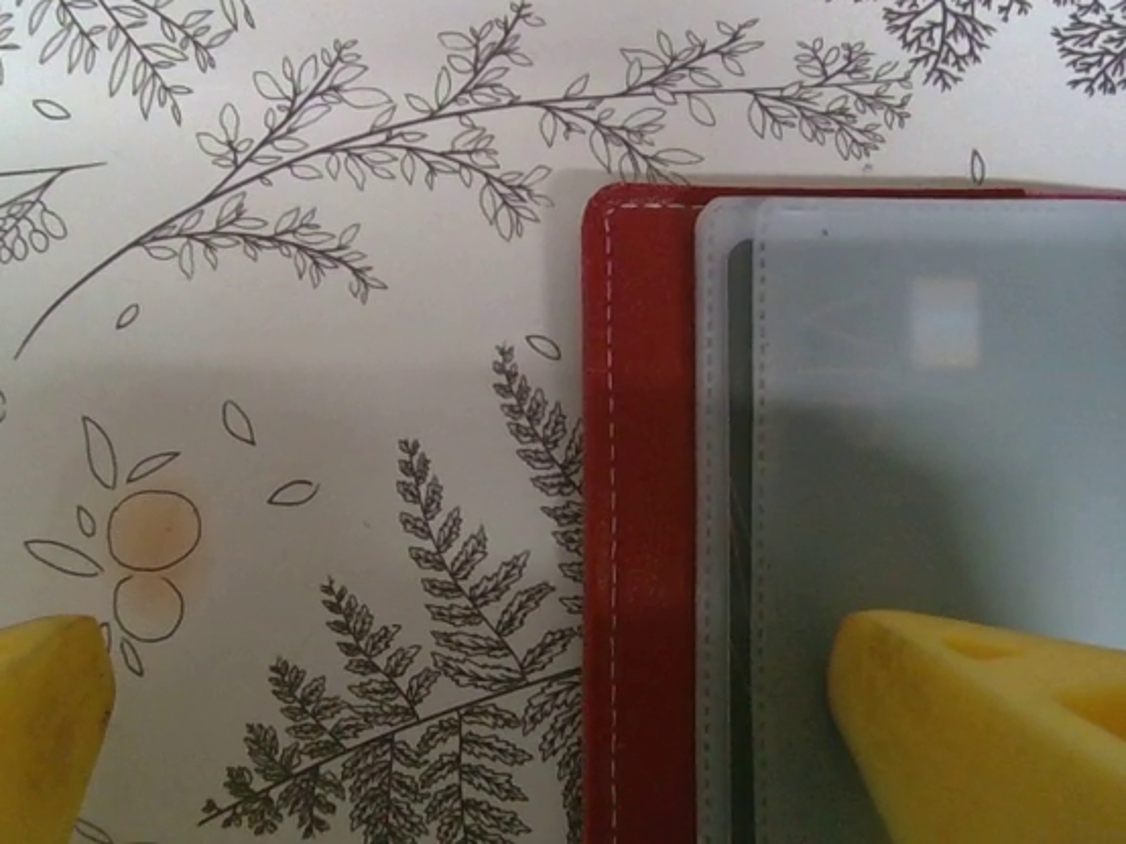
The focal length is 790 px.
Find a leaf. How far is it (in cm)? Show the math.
Position in the image: (55, 554)
Endpoints: (25, 542), (100, 574)
Apparent size = sqrt((100 - 25)**2 + (574 - 542)**2) = 82 px
True size ~ 1.1 cm
Distance from the camera = focal length * true size / apparent size = 790 * 1.1 / 82 = 10.6 cm
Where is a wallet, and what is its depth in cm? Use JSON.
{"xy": [858, 391], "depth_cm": 9.8}
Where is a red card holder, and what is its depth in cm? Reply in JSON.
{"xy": [637, 232], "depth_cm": 10.3}
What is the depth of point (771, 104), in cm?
11.2
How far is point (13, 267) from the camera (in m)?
0.112
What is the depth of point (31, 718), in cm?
7.3
